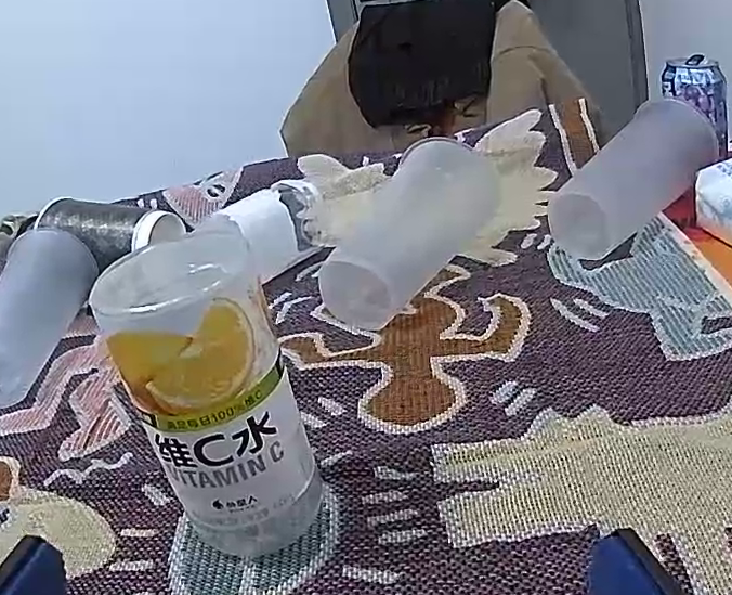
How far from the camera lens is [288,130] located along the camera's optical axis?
1277 millimetres

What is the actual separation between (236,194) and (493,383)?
428 mm

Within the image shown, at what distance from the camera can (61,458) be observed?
363 mm

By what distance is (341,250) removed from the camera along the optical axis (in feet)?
1.400

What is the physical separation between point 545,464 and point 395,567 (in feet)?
0.280

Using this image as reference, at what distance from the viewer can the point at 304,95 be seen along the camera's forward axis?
1253 millimetres

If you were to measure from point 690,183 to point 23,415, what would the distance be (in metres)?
0.548

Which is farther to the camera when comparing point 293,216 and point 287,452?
point 293,216

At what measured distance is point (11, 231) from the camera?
6.106 feet

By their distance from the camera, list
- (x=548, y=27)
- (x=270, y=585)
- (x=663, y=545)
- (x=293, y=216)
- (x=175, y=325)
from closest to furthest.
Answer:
1. (x=175, y=325)
2. (x=663, y=545)
3. (x=270, y=585)
4. (x=293, y=216)
5. (x=548, y=27)

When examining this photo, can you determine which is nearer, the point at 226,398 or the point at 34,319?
the point at 226,398

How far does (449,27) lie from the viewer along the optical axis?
3.544 feet

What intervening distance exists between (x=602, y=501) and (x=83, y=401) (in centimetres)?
33.2

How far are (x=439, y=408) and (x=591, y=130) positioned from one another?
0.421m

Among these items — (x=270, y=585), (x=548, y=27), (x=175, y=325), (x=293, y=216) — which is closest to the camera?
(x=175, y=325)

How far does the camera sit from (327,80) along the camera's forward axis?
4.006ft

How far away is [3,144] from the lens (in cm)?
190.3

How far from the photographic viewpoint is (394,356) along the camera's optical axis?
400mm

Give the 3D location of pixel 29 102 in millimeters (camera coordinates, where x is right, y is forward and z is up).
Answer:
(-1046, 1847, 634)

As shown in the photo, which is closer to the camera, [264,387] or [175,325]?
[175,325]

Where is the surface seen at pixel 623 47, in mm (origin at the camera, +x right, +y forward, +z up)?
(773, 1791, 754)

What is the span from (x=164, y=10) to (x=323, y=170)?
1.375m

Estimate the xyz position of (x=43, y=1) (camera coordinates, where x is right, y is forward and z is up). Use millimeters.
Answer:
(-953, 1703, 915)
